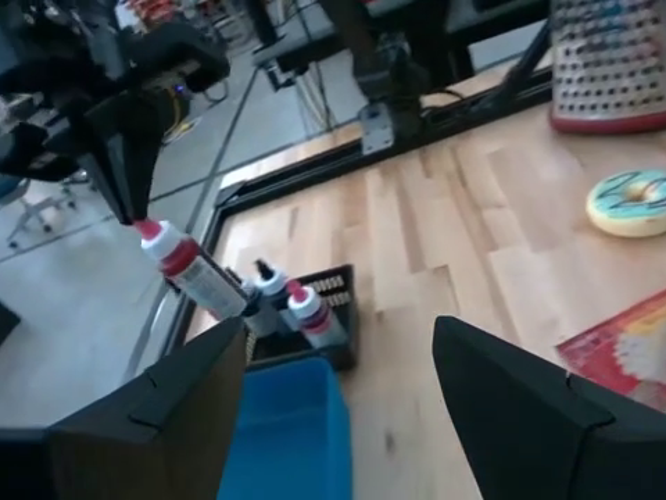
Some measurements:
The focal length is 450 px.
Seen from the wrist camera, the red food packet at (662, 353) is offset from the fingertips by 0.256 meters right.
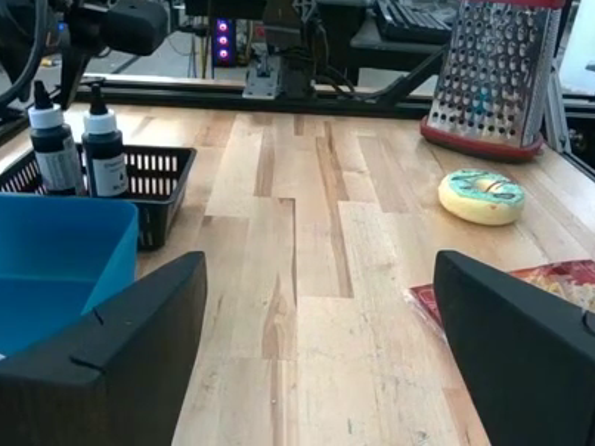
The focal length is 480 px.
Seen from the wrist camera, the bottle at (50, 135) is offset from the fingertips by 0.208 meters left.
